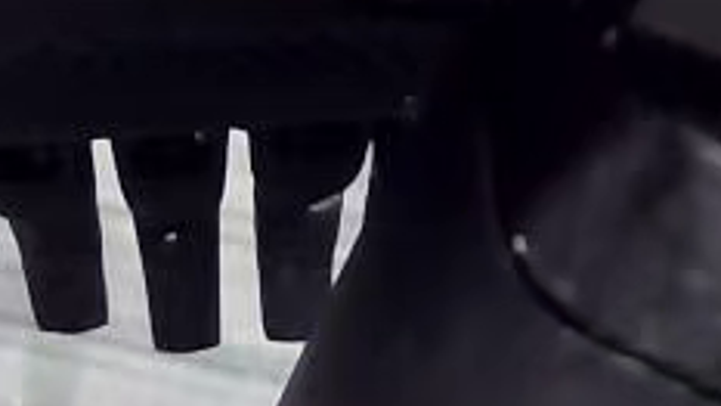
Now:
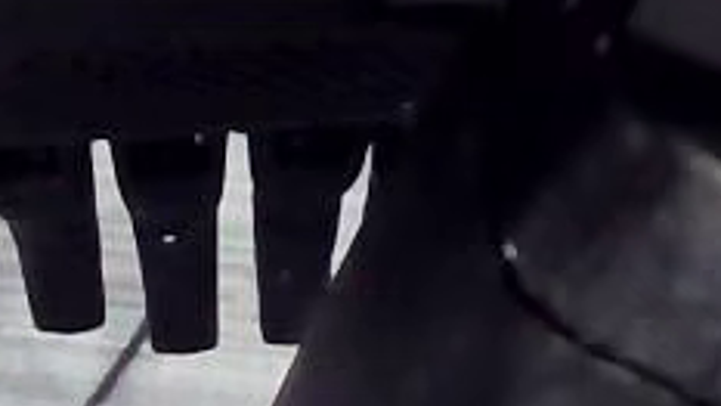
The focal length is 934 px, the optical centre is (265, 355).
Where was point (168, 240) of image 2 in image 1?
on the gripper
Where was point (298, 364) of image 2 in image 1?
on the gripper
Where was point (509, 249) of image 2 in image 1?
on the gripper
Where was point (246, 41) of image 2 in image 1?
on the gripper
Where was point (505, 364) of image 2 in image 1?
on the gripper
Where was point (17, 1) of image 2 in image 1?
on the gripper
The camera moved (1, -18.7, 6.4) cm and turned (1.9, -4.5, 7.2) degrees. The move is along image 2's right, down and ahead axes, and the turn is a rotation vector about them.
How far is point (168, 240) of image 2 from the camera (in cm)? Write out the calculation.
In image 1: it moves with the camera, so can't triangulate
Estimated depth: about 15.4 cm
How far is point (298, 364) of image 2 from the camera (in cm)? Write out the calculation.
In image 1: it moves with the camera, so can't triangulate
Estimated depth: about 8.3 cm
